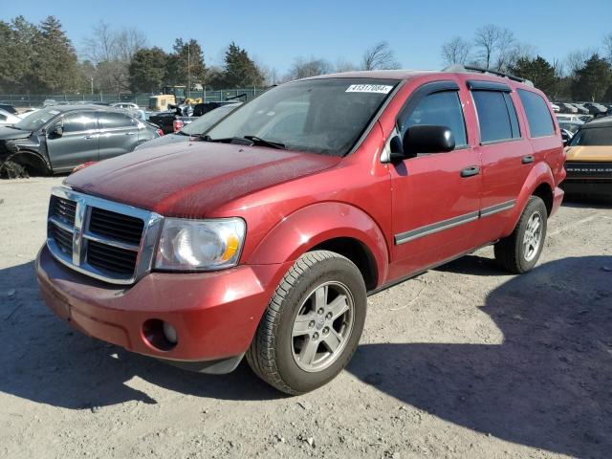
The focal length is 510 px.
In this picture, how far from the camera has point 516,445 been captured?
8.49 ft

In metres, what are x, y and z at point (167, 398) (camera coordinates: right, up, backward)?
(-0.80, -0.98, -2.95)

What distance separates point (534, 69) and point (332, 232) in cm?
6728

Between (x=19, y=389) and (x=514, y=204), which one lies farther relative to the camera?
(x=514, y=204)

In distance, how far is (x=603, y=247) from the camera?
6328 mm

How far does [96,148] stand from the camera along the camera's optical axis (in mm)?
11305

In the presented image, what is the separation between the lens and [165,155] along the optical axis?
340 centimetres

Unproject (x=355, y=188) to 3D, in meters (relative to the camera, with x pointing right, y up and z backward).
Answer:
(0.30, 0.24, -3.05)

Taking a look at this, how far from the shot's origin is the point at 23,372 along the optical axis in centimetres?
317

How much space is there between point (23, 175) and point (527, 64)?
64.0 meters

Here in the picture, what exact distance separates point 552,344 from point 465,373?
2.90 feet

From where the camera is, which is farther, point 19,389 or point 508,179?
point 508,179

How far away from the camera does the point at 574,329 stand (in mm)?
3963

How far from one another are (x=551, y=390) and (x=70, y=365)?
3.01 m

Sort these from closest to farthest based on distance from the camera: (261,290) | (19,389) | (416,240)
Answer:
(261,290) < (19,389) < (416,240)

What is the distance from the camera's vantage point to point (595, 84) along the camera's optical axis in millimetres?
66250

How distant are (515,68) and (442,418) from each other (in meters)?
70.2

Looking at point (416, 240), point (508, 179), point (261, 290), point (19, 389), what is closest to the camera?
point (261, 290)

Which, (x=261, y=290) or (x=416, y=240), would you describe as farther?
(x=416, y=240)

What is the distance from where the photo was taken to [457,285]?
4852 millimetres

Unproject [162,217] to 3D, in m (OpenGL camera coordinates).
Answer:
(-0.71, 0.06, -2.51)

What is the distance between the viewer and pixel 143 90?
242ft

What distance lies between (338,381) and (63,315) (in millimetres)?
1644
